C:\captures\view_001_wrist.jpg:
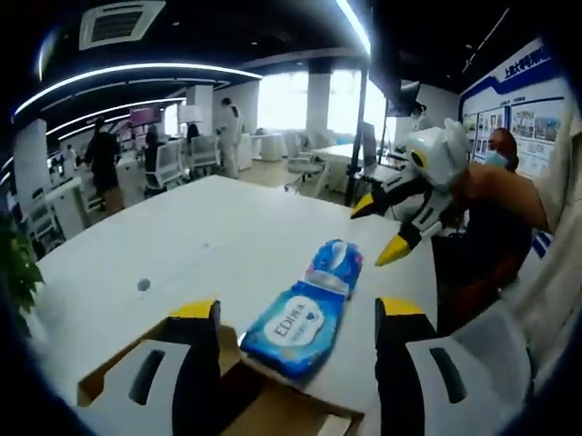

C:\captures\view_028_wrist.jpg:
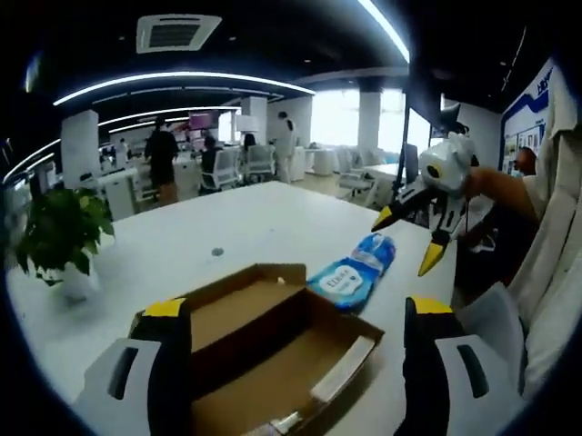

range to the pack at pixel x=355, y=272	417 millimetres
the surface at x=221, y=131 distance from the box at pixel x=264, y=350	6676 millimetres
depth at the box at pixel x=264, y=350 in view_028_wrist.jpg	262 millimetres
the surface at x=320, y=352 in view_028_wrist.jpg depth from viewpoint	264 millimetres
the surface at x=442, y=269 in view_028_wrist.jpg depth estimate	454 millimetres
